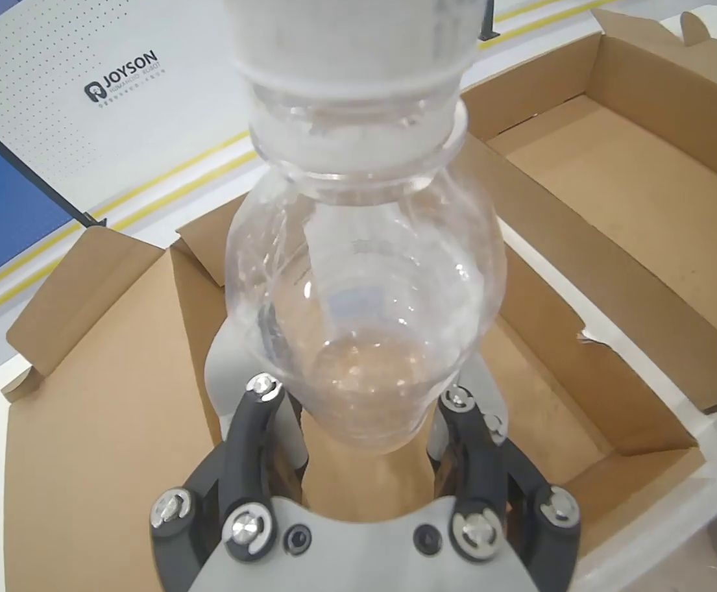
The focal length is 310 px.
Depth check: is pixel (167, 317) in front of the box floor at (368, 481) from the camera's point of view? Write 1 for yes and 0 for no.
0

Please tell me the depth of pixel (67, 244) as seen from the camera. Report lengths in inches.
About 76.6 inches from the camera.

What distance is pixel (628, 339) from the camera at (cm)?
Approximately 21.7 centimeters.

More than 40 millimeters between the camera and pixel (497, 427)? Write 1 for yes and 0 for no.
1

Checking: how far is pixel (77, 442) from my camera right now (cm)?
Roughly 23.5 centimeters.

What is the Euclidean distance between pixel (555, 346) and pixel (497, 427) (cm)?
Approximately 14.2 centimeters.

